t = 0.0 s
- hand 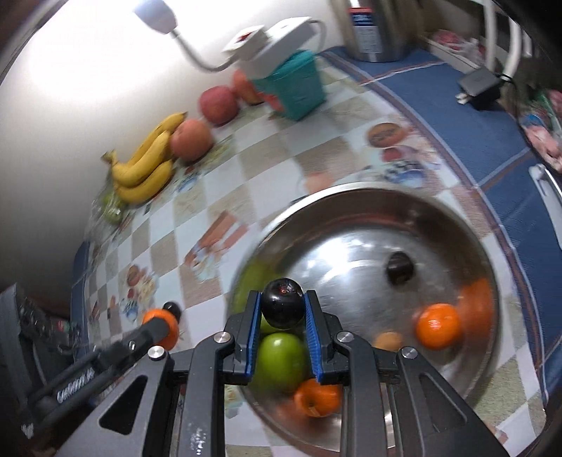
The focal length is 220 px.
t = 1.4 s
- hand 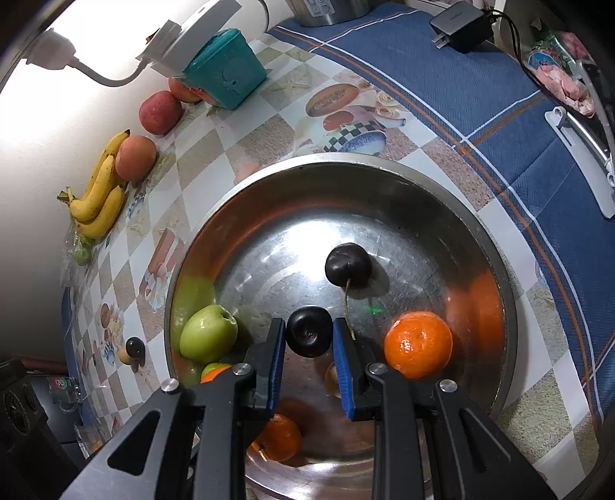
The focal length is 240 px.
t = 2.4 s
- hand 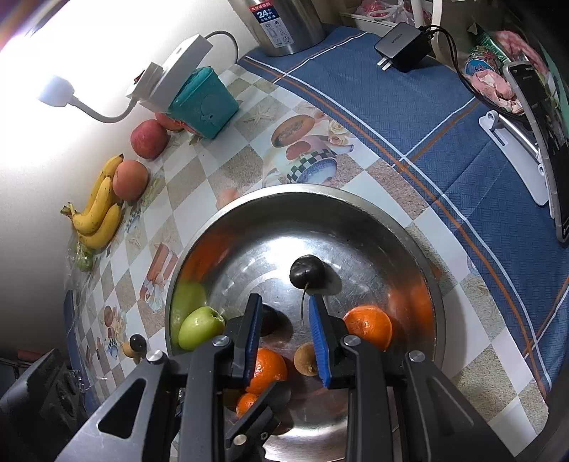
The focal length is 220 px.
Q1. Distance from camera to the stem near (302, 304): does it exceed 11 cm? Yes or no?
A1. yes

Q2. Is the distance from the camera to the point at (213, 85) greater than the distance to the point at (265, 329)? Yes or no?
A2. yes

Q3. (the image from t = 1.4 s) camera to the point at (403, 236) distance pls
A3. 13.5 cm

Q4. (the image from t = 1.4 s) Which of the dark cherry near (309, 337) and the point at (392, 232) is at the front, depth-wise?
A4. the dark cherry near (309, 337)

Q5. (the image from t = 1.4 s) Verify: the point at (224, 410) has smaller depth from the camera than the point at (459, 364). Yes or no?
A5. yes

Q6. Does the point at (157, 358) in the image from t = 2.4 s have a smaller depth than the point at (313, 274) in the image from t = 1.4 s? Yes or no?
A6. yes

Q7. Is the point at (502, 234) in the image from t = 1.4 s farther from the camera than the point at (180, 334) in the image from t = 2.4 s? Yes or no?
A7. no

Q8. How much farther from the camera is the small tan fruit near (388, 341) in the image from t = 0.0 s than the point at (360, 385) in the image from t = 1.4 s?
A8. 6.1 cm

